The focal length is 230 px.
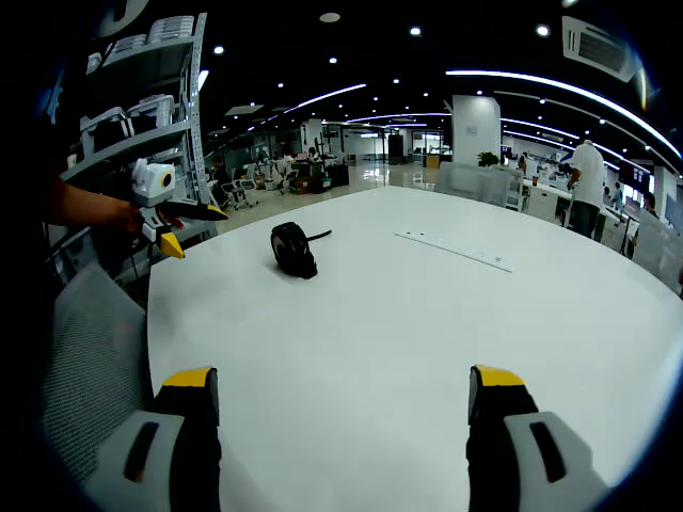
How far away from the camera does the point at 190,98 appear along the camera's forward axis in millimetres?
724

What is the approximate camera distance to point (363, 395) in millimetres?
197

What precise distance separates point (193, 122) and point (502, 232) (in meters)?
1.349

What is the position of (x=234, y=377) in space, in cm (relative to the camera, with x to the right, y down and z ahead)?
(-12.8, 13.0, 21.3)

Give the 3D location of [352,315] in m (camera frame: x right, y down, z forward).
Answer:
(0.010, 0.071, 0.305)

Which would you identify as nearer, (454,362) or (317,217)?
(454,362)

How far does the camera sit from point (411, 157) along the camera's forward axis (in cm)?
568.1

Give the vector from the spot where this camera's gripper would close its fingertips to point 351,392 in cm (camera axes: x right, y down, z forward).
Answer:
(0.2, 6.7, 7.5)

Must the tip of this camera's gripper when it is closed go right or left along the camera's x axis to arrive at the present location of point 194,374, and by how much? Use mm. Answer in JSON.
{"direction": "left", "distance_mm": 76}

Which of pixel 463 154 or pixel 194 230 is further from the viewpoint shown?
pixel 463 154

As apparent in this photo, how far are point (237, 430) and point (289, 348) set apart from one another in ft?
0.400

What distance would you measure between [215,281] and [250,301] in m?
0.127

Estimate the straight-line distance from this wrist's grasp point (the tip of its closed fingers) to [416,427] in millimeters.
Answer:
111

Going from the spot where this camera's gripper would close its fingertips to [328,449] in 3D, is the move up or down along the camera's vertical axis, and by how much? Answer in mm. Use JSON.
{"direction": "down", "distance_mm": 99}

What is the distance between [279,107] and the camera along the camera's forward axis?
4.955 metres

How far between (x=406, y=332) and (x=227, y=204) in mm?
5129

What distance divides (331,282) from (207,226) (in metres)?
0.971

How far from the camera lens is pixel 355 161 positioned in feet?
18.687

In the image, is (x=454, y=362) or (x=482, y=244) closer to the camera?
(x=454, y=362)

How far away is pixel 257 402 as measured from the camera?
0.187 metres

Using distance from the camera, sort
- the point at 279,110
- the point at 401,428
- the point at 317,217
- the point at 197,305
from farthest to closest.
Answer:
the point at 279,110, the point at 317,217, the point at 197,305, the point at 401,428

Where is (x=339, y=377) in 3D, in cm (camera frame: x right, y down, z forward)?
(-0.6, 12.1, 21.8)

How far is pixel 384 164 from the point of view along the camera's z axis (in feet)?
18.370

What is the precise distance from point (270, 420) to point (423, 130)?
6.816 meters

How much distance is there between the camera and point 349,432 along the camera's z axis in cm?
16.1

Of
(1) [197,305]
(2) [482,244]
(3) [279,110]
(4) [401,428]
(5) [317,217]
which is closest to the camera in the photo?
(4) [401,428]

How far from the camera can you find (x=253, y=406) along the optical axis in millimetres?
182
